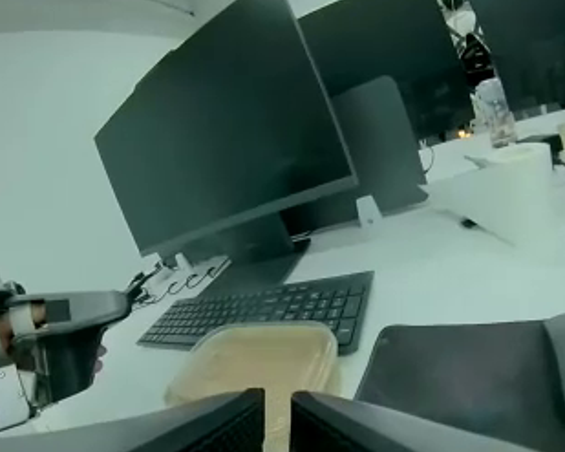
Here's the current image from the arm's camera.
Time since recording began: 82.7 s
The spot at pixel <150, 75> vs the container at pixel <249, 363>: is the first one farther from the camera? Reply YES or NO. -> YES
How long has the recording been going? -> 82.7 s
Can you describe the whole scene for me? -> A white desk is seen at a tilt, with dark monitors, a black keyboard and a beige tub near the gripper's jaws. A dark flat object lies on the right, and a second gripper-like device with a hand behind it is at the left edge. More screens, a clear bottle and a white vessel can be seen toward the back right.
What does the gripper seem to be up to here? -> It seems to be reaching toward a beige tub on the desk.
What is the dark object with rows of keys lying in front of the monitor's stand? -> A computer keyboard
